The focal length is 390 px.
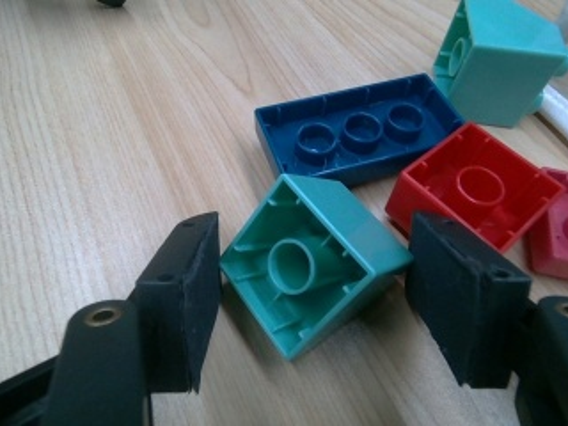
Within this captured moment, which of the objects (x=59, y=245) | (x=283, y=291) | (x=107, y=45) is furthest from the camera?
(x=107, y=45)

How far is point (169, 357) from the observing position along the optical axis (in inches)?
2.59

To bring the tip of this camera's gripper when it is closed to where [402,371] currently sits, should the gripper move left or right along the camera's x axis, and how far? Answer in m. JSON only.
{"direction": "right", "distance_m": 0.021}

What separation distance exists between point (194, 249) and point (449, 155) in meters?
0.079

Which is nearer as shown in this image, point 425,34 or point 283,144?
point 283,144

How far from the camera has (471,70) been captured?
12.6 cm

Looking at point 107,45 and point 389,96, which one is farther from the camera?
point 107,45

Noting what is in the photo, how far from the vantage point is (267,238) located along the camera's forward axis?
3.55 inches

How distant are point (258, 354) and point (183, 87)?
10.4 centimetres

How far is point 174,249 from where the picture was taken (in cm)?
7.6

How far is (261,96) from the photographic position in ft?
0.487

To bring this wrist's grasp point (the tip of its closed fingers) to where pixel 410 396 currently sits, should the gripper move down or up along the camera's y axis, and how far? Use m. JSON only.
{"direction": "down", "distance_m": 0.039}

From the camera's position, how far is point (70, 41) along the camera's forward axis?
16.2 cm

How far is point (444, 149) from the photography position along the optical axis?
0.357 feet

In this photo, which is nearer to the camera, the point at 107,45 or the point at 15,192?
the point at 15,192

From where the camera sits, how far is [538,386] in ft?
0.196

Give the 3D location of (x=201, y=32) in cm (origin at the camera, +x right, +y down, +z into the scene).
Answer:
(-3.6, -7.9, 16.9)

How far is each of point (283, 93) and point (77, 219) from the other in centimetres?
8.6

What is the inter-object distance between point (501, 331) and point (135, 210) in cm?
10.2

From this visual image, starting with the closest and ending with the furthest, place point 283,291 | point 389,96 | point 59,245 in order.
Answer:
point 283,291, point 59,245, point 389,96

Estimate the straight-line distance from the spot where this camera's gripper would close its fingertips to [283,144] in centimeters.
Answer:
3.3

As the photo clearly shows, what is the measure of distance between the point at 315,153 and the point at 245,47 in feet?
0.243

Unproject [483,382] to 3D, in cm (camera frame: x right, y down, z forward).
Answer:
(3.6, 3.0, 6.9)

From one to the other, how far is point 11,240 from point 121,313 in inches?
2.95

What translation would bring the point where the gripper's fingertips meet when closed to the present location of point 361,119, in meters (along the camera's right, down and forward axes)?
(0.017, -0.038, 0.016)

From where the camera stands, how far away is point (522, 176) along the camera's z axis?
105mm

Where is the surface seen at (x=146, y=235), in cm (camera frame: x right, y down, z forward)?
(-4.1, 0.7, 11.5)
